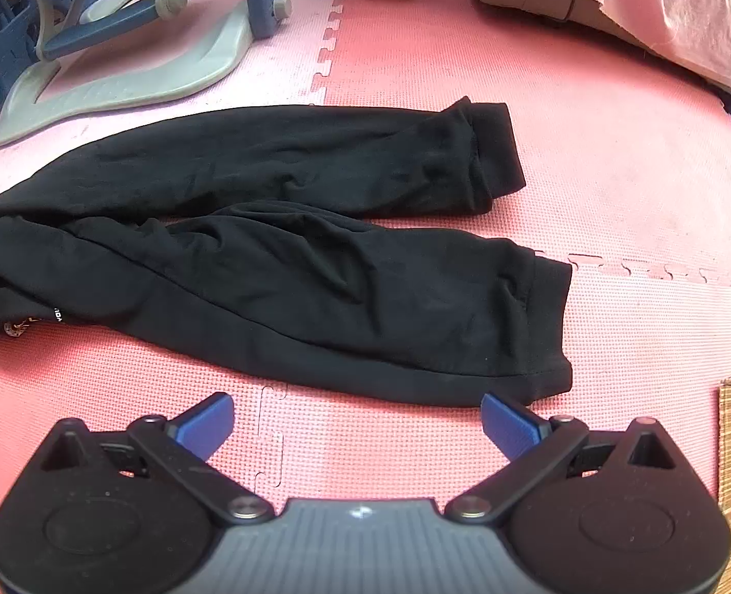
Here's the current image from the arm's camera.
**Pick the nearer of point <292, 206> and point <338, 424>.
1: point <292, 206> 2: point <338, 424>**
2

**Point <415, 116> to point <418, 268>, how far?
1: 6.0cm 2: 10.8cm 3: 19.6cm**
3

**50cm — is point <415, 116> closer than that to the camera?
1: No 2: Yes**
2

